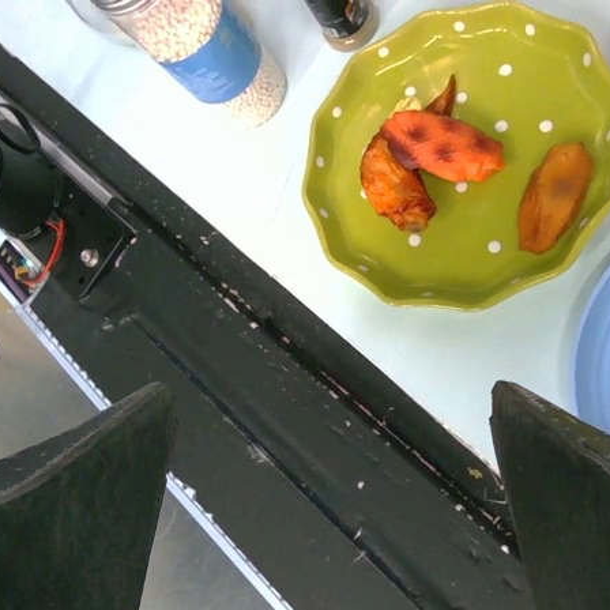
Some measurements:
Exchanging the bead-filled jar at x=191, y=33 with the small black-capped spice jar at x=356, y=30, does the small black-capped spice jar at x=356, y=30 travel toward the image's left or right side? -> left
Does moving the small black-capped spice jar at x=356, y=30 leftward, as the camera sees it, eat into the gap between it and the bead-filled jar at x=191, y=33? -> yes
